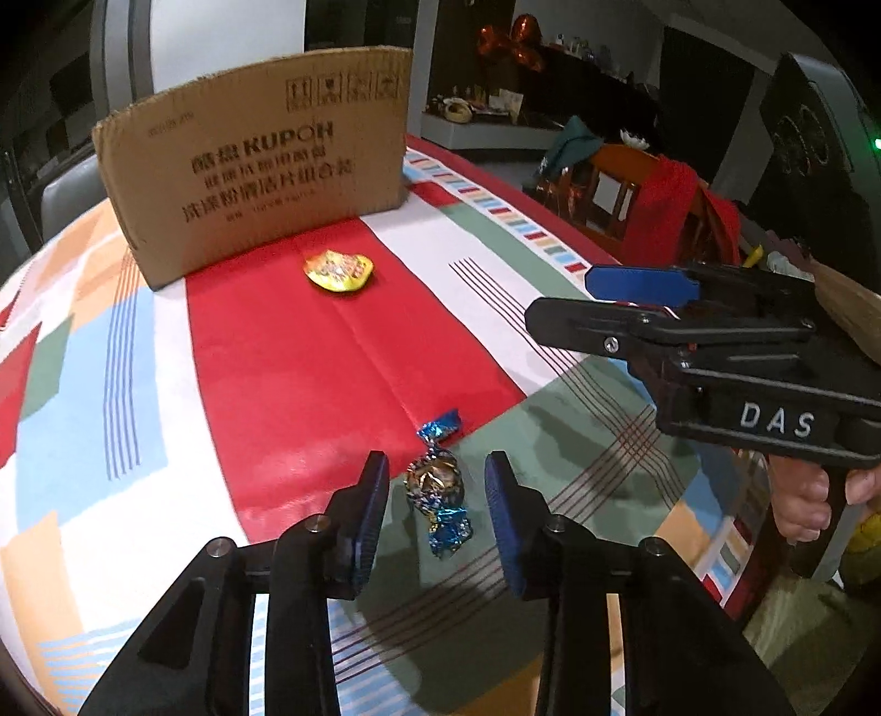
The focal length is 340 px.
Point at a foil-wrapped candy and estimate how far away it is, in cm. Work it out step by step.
Location: (435, 488)
Endpoints: (406, 488), (463, 481)
Size in pixels = √((463 − 406)² + (488 − 481)²) = 57 px
Physical size ≈ 2.4 cm
Distance from the camera = focal length × physical size ÷ size in pixels = 340 × 2.4 ÷ 57 = 14.3 cm
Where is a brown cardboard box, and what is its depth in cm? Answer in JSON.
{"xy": [221, 165], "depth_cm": 16.2}
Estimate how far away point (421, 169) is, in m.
0.349
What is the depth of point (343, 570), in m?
0.068
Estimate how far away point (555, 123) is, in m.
2.267
